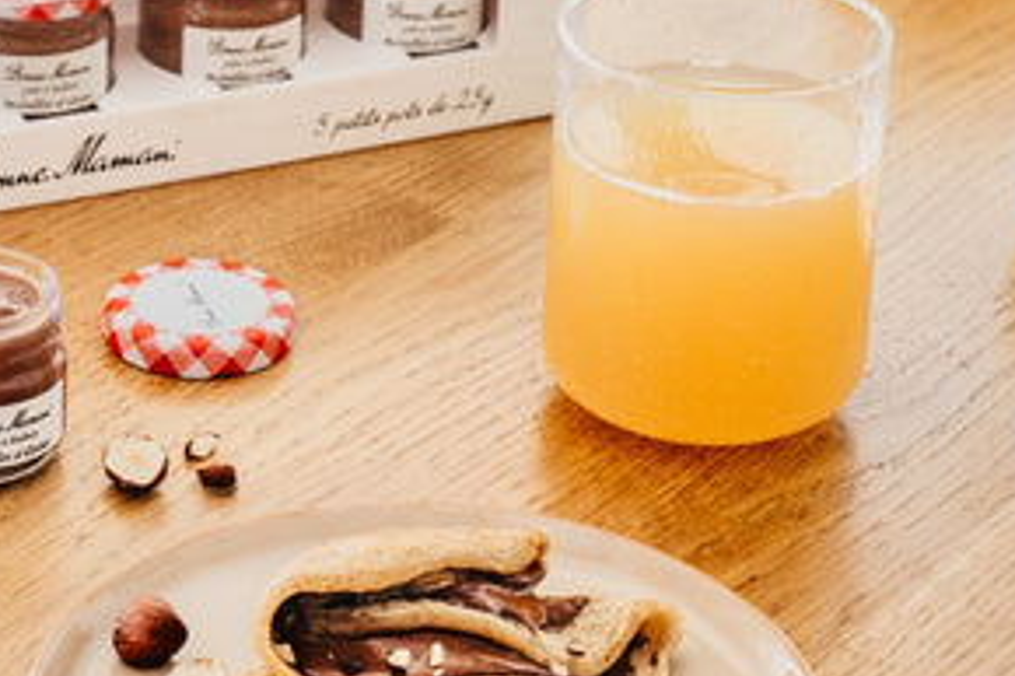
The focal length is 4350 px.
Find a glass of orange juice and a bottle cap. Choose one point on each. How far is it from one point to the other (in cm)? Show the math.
Glass of orange juice: at (712, 201), depth ≈ 94.4 cm
Bottle cap: at (197, 320), depth ≈ 101.2 cm
Gap across the image ≈ 11.5 cm
Depth gap = 101.2 - 94.4 = 6.8 cm
Distance = √(gap across the image² + depth gap²) = √(11.5² + 6.8²) = 13.4 cm
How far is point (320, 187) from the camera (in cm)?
108.7
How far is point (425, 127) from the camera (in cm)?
110.9
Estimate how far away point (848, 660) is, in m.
0.907
